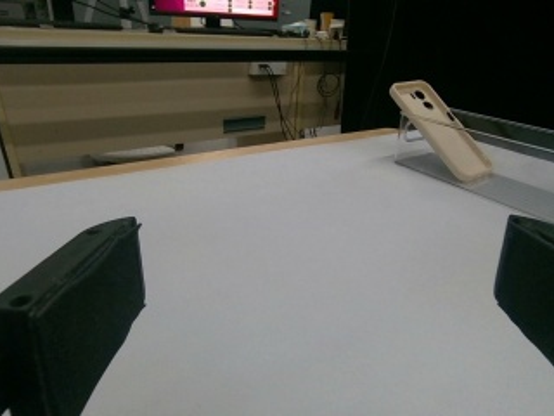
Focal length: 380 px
Q: From this vantage point, how far off is the beige phone case near (440,130)? Answer in a sentence.
A: The z-distance from the camera to the beige phone case near (440,130) is 49.0 cm.
Q: Please tell me the depth of the surface at (175,30) as seen from the camera. Answer in a sentence.
A: Seen from the camera, the surface at (175,30) lies at a depth of 161.5 cm.
Q: So how far away from us is the surface at (530,370) in this picture? Use a full sentence.
A: The distance between the camera and the surface at (530,370) comes out to 21.2 cm.
Q: Quick one: the surface at (57,49) nearer the lens than the surface at (296,333)? Answer yes or no.
A: No.
Q: What's the depth to the surface at (334,221)? Answer in a sentence.
A: The camera is separated from the surface at (334,221) by 36.9 cm.
Q: The surface at (186,205) or the surface at (354,42), farther from camera? Answer in a sentence.
A: Of the surface at (186,205) and the surface at (354,42), the more distant from the viewpoint is the surface at (354,42).
